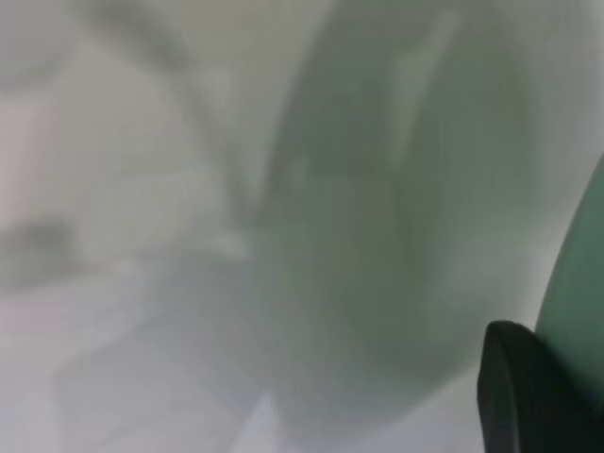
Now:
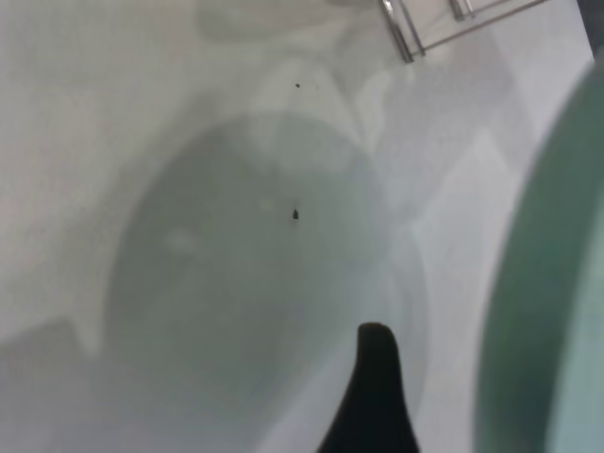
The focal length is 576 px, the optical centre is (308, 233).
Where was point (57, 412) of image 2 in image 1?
[513, 244]
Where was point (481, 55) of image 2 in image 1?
out of view
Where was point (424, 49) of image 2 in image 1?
out of view
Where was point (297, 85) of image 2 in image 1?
out of view
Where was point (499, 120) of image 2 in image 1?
out of view
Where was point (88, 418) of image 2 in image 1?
[520, 261]
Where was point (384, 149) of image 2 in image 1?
out of view
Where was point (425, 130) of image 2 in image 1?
out of view
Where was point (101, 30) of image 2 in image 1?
out of view
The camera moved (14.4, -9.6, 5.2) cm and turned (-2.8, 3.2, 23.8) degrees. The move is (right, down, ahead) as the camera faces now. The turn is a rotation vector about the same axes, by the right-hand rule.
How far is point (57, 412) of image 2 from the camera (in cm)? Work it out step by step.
In image 1: (513, 244)
Lens distortion: small
With the camera's turn undone = (513, 244) rotated by (2.8, -3.2, -23.8) degrees = (461, 141)
Parallax in x = 461 − 57 = 404 px
Pixels from centre = 461 − 308 = 153 px
Depth = (focal length × move right − pixels from centre × move ahead) ÷ parallax = (576 × 14.4 − 153 × 5.2) ÷ 404 = (8294.4 − 795.6) ÷ 404 = 7498.8 ÷ 404 = 18.6 cm
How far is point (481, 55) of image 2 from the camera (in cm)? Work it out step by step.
In image 1: out of view, so can't triangulate
Depth by eye ≈ 45.4 cm
